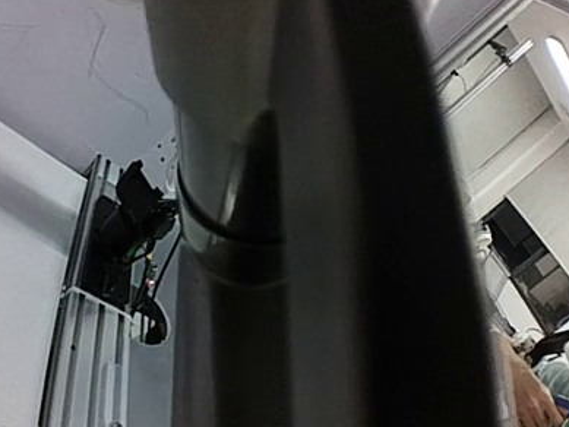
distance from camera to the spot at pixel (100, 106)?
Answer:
The camera is 74.0cm from the spot at pixel (100, 106).
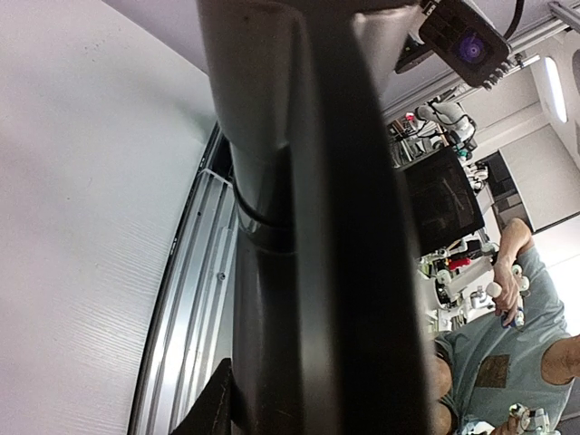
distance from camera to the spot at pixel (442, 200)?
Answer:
The camera is 145.0cm from the spot at pixel (442, 200).
